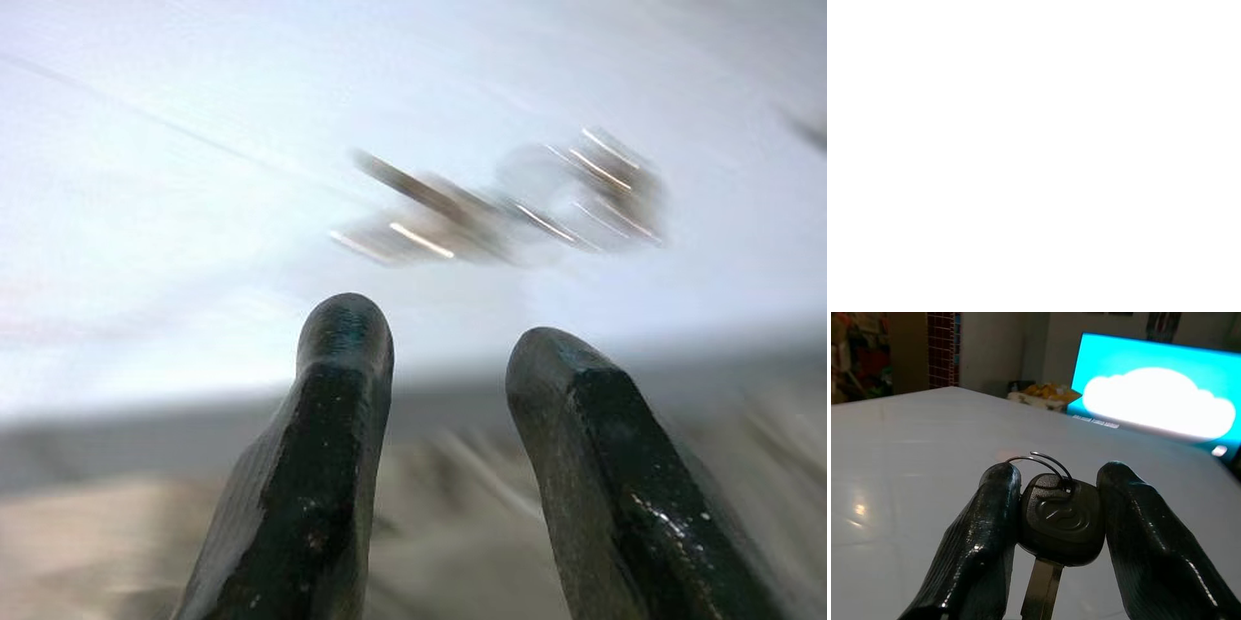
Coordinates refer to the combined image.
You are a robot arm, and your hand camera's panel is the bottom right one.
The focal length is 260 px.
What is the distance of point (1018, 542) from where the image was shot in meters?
0.085

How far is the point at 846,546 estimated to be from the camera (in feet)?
0.656

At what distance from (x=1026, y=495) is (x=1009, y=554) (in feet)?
0.082

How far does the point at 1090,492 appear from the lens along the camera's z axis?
9.4 cm

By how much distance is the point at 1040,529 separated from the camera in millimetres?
82

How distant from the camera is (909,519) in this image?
0.790 feet

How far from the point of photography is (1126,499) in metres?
0.075

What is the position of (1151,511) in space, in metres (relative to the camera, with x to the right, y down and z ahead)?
(0.030, 0.012, 0.068)

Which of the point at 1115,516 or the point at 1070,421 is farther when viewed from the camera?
the point at 1070,421

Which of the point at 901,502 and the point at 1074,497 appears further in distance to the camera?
the point at 901,502

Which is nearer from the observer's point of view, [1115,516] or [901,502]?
[1115,516]

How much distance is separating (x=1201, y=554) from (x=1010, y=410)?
0.734m

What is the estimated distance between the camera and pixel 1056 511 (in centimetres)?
8.7

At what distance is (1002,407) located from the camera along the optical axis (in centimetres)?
76.9

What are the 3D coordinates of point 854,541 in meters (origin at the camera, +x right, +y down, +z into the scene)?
(-0.144, 0.061, 0.206)

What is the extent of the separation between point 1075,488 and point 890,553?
0.578 ft

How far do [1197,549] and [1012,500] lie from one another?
0.050m
